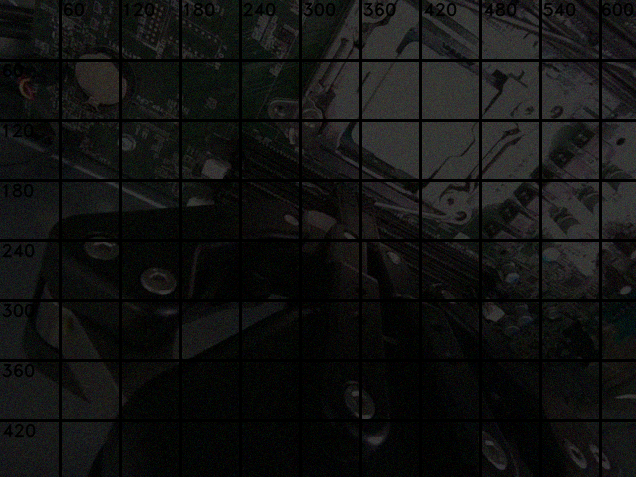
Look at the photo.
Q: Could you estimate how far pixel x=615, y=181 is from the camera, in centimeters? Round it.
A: 16 centimeters.
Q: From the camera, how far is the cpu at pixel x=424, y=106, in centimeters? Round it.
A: 15 centimeters.
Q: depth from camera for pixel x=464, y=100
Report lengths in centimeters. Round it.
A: 15 centimeters.
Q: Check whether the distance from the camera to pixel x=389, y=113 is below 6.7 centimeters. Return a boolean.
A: False
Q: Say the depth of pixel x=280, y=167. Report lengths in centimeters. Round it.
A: 17 centimeters.
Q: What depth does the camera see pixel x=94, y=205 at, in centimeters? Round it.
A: 16 centimeters.
